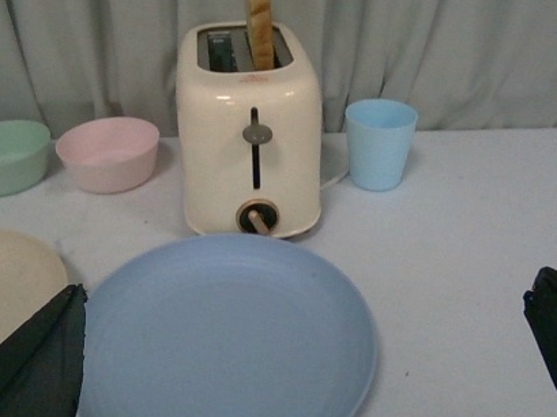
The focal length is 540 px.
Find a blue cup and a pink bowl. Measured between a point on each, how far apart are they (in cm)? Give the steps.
Blue cup: pixel (375, 117), depth ≈ 62.5 cm
Pink bowl: pixel (112, 169), depth ≈ 59.0 cm
Offset across the image ≈ 30.0 cm
Depth offset = 62.5 - 59.0 = 3.5 cm
Total distance = √(offset across the image² + depth offset²) = √(30.0² + 3.5²) = 30.2 cm
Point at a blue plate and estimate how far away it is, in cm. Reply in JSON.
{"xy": [230, 350], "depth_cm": 41.1}
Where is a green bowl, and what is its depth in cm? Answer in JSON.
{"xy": [0, 166], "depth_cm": 58.6}
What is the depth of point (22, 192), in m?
0.617
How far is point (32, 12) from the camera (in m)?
0.621
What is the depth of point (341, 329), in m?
0.421
